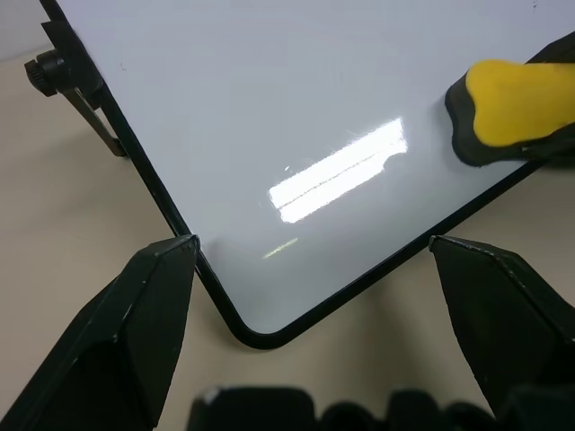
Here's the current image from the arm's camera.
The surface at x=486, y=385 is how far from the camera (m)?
Approximately 0.077 metres.
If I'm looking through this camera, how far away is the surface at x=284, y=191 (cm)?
Approximately 12.0 centimetres.
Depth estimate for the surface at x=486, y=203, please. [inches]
Approximately 5.0 inches.
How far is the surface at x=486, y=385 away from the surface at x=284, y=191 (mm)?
Approximately 78 millimetres.
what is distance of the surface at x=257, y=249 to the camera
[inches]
Approximately 4.5 inches.
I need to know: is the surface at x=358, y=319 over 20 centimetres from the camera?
Nope.
